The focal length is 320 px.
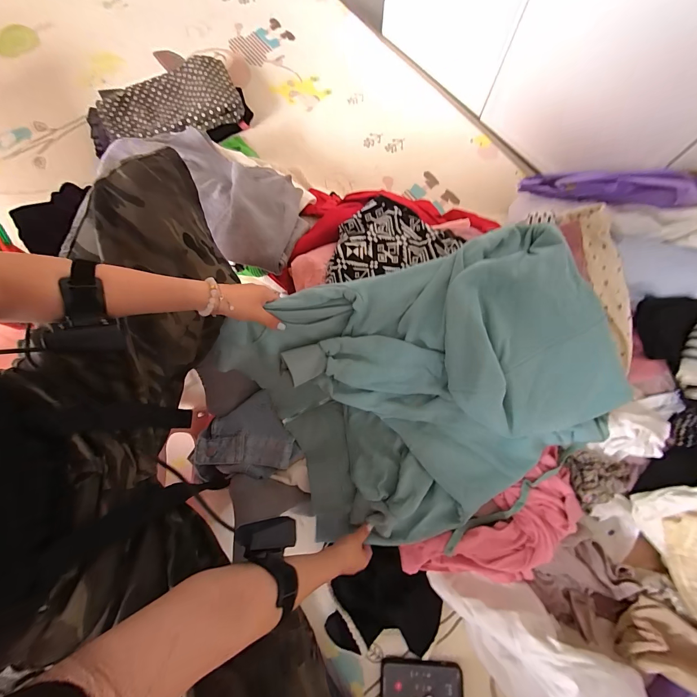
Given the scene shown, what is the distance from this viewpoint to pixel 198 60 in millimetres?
963

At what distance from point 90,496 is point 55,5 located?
1.772 meters

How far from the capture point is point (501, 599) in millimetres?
573

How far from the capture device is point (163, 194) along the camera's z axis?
1.491 ft

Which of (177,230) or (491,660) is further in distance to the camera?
(491,660)

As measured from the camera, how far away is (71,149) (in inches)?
38.45

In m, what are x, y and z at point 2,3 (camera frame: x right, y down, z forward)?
(-1.210, -1.203, 1.104)

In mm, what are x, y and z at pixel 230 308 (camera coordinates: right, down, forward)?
(-160, -54, 430)

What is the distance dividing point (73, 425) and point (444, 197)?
93.3 cm

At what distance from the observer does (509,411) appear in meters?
0.473

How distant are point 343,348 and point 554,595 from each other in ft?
1.996

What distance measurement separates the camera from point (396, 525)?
0.589m

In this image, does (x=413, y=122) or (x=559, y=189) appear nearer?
(x=559, y=189)

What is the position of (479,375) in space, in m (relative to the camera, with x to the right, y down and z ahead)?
(0.185, 0.039, 0.460)

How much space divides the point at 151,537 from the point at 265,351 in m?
0.283

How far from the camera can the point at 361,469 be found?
1.921ft

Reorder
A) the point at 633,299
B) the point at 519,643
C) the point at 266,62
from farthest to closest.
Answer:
1. the point at 266,62
2. the point at 633,299
3. the point at 519,643

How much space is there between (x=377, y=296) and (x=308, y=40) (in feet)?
3.610

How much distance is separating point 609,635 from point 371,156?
123.1 cm

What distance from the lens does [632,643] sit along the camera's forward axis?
57.6cm

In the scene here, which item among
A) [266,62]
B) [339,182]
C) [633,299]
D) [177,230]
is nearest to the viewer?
[177,230]

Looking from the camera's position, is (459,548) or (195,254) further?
(459,548)

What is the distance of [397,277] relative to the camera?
51.9 cm
